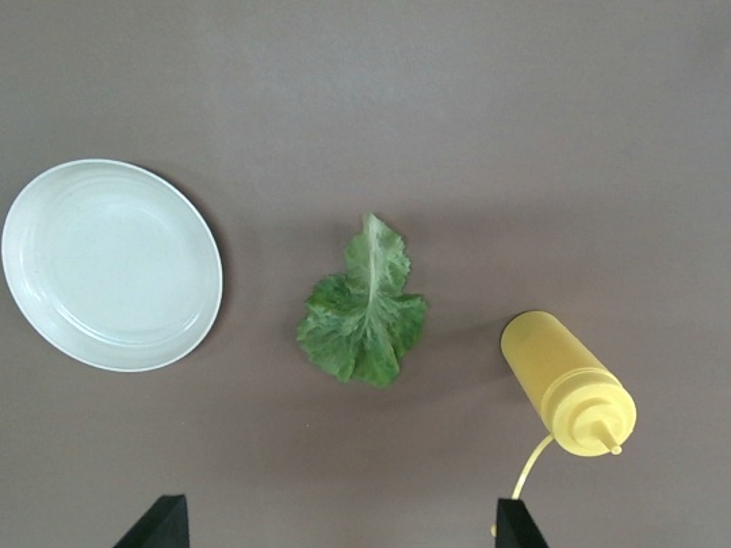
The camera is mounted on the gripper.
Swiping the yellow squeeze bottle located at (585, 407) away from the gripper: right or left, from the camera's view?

right

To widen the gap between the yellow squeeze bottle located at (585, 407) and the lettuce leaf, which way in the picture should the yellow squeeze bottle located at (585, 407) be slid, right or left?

right

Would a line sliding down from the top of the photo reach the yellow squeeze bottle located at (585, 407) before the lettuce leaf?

no

